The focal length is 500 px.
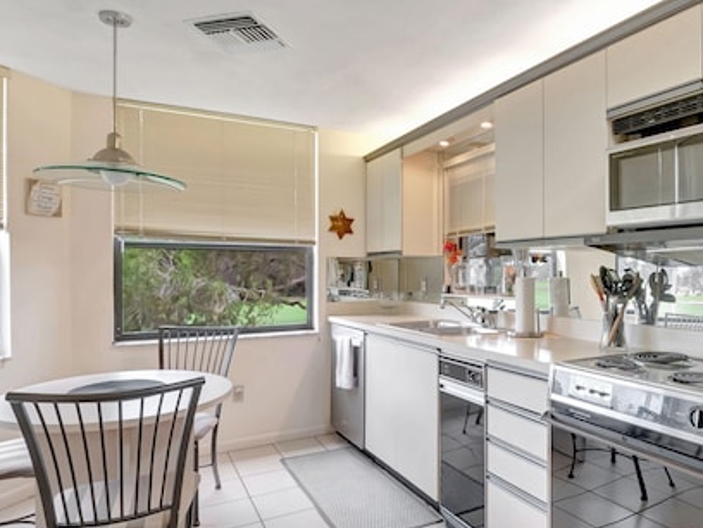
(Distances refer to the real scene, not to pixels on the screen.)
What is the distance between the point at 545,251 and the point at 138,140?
2.84 meters

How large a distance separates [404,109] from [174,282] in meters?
2.11

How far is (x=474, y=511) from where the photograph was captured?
231 cm

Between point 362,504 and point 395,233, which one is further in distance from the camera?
point 395,233

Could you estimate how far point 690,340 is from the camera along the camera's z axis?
1.94 metres

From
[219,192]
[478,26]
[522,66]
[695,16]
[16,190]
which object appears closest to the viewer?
[695,16]

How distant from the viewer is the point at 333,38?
8.41 feet

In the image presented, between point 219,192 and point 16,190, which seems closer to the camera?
point 16,190

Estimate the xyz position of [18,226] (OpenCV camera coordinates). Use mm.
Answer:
(-1910, -216, 3287)

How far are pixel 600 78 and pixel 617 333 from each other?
1.15 meters

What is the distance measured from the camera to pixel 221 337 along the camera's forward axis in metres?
3.59

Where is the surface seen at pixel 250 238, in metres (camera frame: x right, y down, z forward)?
(-0.74, -0.19, 4.03)

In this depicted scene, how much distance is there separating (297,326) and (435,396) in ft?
5.99

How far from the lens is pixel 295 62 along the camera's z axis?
2.89 meters

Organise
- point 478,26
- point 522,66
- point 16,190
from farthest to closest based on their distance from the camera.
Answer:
point 16,190, point 522,66, point 478,26

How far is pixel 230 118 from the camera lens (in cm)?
394

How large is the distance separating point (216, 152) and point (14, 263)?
4.66 feet

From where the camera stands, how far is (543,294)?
2758 mm

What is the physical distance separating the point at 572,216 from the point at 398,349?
4.39 ft

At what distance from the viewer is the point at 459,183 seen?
11.7ft

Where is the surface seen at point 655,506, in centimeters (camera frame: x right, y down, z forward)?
(96, 77, 144)

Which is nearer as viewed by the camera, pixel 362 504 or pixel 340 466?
pixel 362 504

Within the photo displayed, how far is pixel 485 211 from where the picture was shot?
3.23 m
